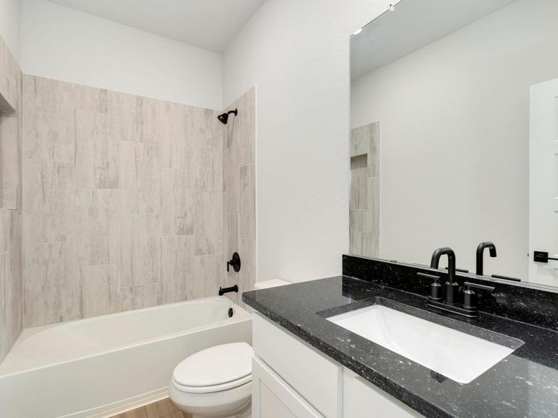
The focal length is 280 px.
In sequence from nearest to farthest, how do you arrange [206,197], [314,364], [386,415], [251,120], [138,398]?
[386,415] < [314,364] < [138,398] < [251,120] < [206,197]

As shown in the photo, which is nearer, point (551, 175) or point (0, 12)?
point (551, 175)

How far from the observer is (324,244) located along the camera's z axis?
1456mm

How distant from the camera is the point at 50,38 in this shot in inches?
80.6

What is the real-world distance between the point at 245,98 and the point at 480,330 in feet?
6.90

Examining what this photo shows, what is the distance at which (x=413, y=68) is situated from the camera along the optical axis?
43.2 inches

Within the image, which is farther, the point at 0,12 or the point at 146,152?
the point at 146,152

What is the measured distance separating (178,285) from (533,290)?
7.97ft

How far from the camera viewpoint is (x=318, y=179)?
1.49 metres

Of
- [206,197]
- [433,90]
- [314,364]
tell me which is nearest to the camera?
[314,364]

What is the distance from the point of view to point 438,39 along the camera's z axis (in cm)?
100

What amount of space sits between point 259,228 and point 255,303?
1.12 metres

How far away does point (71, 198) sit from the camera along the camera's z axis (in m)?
2.12

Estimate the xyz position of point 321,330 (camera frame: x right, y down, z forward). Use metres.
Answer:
(0.11, 0.32, 0.72)

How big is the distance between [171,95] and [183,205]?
3.21 ft

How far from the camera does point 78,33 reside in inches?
84.1

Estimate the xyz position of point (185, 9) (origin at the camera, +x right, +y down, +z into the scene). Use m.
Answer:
(-0.69, -1.47, 2.08)

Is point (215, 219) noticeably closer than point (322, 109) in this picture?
No

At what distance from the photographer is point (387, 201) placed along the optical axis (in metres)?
1.18

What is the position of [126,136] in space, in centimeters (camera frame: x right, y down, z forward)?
(-124, -59, 231)

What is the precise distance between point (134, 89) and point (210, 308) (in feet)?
6.50

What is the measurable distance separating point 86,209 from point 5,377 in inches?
44.2

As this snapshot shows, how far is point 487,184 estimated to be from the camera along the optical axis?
854 mm
